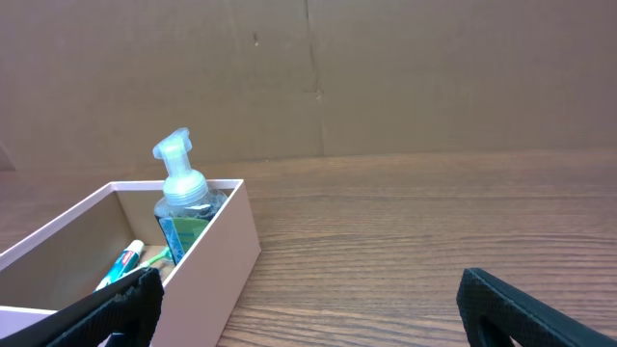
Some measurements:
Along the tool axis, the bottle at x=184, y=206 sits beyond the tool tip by 197 millimeters.
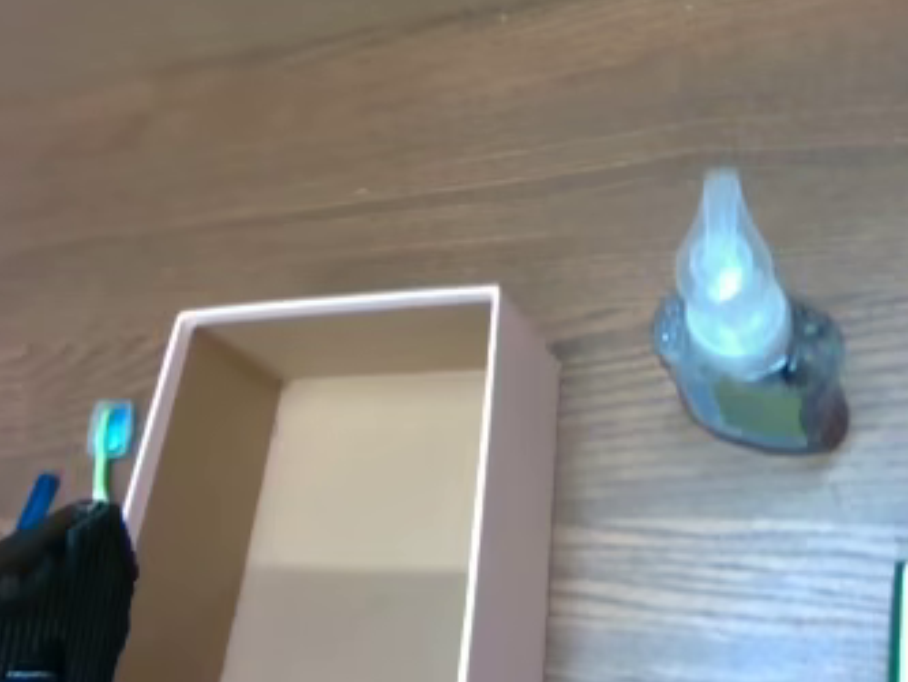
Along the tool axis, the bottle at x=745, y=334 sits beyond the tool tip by 230 millimeters.
